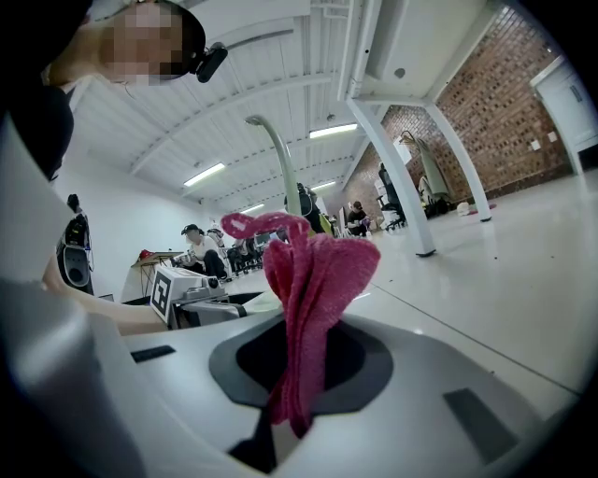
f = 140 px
depth from camera for pixel x=410, y=265
Answer in metres. No need to be exact. Number only.
Answer: 0.4
Compare the depth of the cloth located at x=308, y=290 and pixel x=253, y=135. Which is farther?
Answer: pixel x=253, y=135
Is pixel x=398, y=305 less than 0.4 metres from the camera?
Answer: Yes
I wonder if pixel x=228, y=183 is further away from the camera than pixel x=258, y=143.
Answer: Yes
Give the 3D distance separating the cloth located at x=308, y=290 and pixel x=253, y=135. Answer in metres. No need to be exact. Number only.
Answer: 3.7
Could you estimate how far pixel x=315, y=169 is from the camera (metres)? No need to be exact. Number only.
Answer: 5.0
Quick one: depth of pixel x=235, y=263 (metres)? No need to be exact. Number only.
Answer: 3.2
I'm wondering how far pixel x=258, y=143 is from pixel x=228, y=183. Answer in metres. No need to be exact. Number only.
Answer: 1.9
